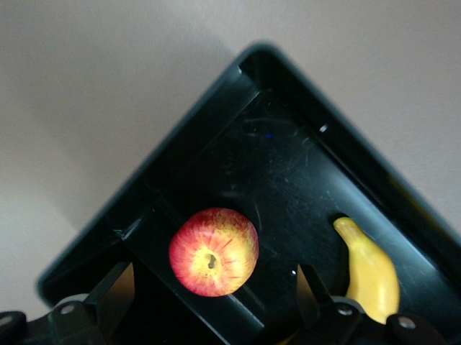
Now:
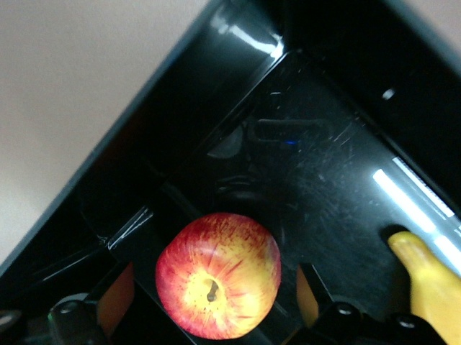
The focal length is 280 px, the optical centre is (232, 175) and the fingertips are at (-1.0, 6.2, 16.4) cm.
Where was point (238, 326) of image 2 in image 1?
[230, 284]
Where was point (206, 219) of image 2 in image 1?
[204, 212]
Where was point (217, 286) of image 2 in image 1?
[215, 258]
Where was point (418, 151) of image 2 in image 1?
[350, 162]
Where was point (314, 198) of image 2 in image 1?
[281, 195]
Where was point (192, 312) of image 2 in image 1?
[197, 277]
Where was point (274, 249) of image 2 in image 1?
[253, 232]
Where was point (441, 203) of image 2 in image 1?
[368, 197]
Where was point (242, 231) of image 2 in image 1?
[231, 220]
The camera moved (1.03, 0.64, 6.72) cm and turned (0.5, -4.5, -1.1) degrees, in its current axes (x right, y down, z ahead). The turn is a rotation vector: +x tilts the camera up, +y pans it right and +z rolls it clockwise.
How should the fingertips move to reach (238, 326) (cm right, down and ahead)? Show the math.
In image 1: (230, 284)
Lens distortion: small
With the camera's turn undone = (230, 284) rotated by (-0.5, 4.5, 1.1) degrees = (250, 287)
Parallax in y = 287 - 326 = -39 px
Pixels from centre = 287 - 175 = 112 px
Depth = (focal length * move down - pixels from centre * move ahead) / parallax = (280 * 0.64 - 112 * 6.72) / (-39) = (179.2 - 752.64) / (-39) = -573.44 / (-39) = 14.7 cm
Right of the camera = (x - centre x) * depth / focal length = (238 - 232) * 14.7 / 280 = 0.3 cm
Down from the camera = (y - centre y) * depth / focal length = (326 - 175) * 14.7 / 280 = 7.9 cm
Offset = (right, down, depth) - fingertips = (0.3, 7.9, 14.7) - (-1.0, 6.2, 16.4) = (1.3, 1.7, -1.7) cm
Would the fingertips close on that exact spot? maybe
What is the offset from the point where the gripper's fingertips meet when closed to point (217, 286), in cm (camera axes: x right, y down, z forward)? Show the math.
In image 1: (215, 258)
Lens distortion: small
With the camera's turn undone = (215, 258) rotated by (-0.5, 4.5, 1.1) degrees = (235, 260)
Parallax in y = 260 - 286 = -26 px
Pixels from centre = 260 - 175 = 85 px
Depth = (focal length * move down - pixels from centre * move ahead) / parallax = (280 * 0.64 - 85 * 6.72) / (-26) = (179.2 - 571.2) / (-26) = -392 / (-26) = 15.1 cm
Right of the camera = (x - centre x) * depth / focal length = (217 - 232) * 15.1 / 280 = -0.8 cm
Down from the camera = (y - centre y) * depth / focal length = (286 - 175) * 15.1 / 280 = 6.0 cm
Offset = (right, down, depth) - fingertips = (-0.8, 6.0, 15.1) - (-1.0, 6.2, 16.4) = (0.2, -0.2, -1.3) cm
Would the fingertips close on that exact spot? yes
